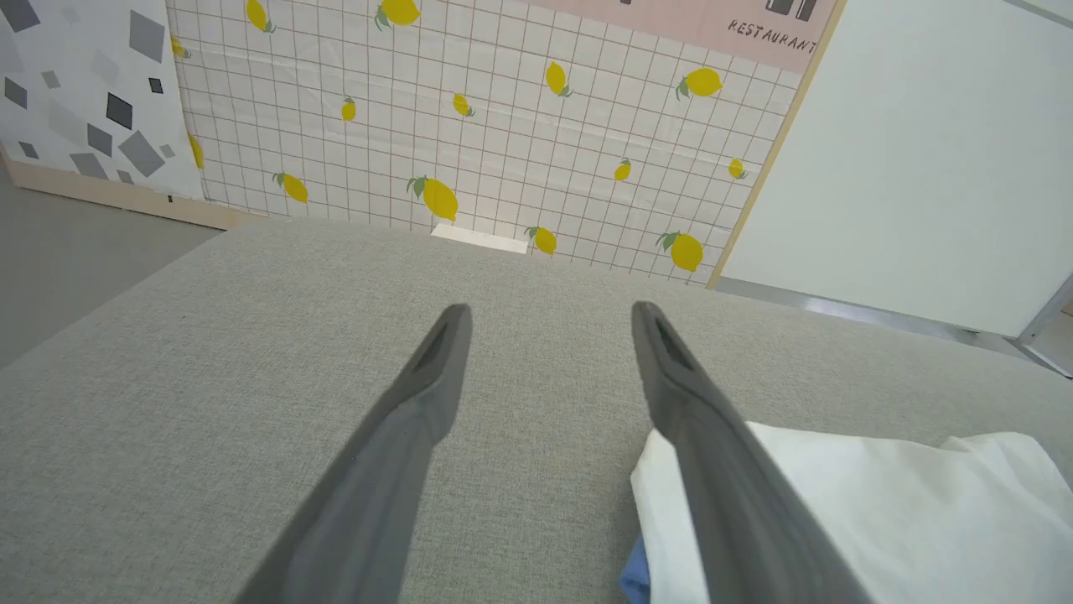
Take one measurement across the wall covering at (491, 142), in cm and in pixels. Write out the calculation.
Actual size ≈ 127.4 cm
Opposite edges: (199, 142), (772, 142)
Size in pixels = 772 - 199 = 573 px
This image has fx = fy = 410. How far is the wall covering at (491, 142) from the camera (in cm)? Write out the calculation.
Distance = focal length × actual size / size in pixels = 410 × 127.4 / 573 = 91.2 cm
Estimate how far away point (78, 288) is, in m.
0.788
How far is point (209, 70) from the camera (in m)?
0.835
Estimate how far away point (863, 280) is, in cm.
116.8
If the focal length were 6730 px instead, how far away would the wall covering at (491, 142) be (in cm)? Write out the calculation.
Distance = focal length × actual size / size in pixels = 6730 × 127.4 / 573 = 1496.3 cm
